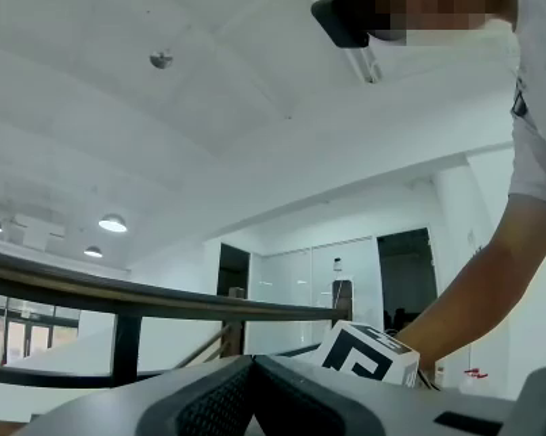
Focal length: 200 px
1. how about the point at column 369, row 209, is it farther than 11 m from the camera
No.
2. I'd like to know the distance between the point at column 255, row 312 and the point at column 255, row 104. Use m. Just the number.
3.47
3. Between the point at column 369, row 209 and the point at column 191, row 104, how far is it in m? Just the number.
4.12
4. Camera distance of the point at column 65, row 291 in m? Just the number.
0.28
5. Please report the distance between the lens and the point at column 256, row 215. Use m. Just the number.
3.22
